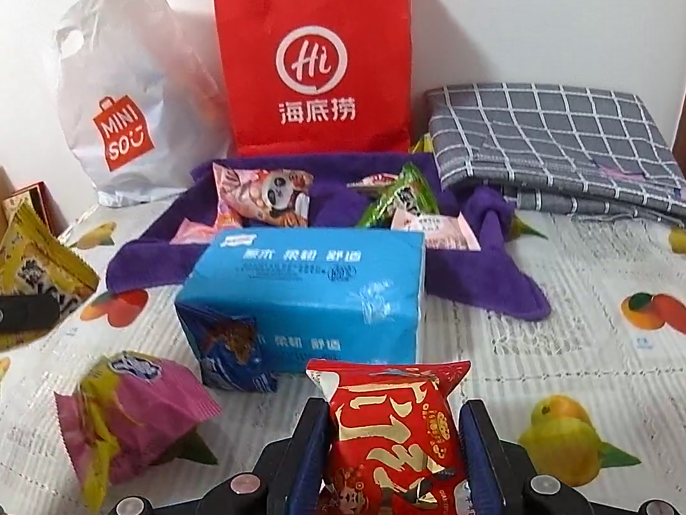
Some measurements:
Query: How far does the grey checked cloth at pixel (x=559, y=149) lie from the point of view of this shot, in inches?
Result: around 17 in
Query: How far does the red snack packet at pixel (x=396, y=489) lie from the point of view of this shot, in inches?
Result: around 4 in
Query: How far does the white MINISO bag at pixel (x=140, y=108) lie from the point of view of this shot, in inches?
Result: around 15 in
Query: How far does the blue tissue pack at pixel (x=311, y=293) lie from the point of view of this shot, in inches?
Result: around 9 in
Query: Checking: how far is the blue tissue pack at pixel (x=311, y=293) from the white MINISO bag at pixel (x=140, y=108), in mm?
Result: around 396 mm
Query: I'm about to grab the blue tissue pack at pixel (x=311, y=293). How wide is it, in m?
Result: around 0.10 m
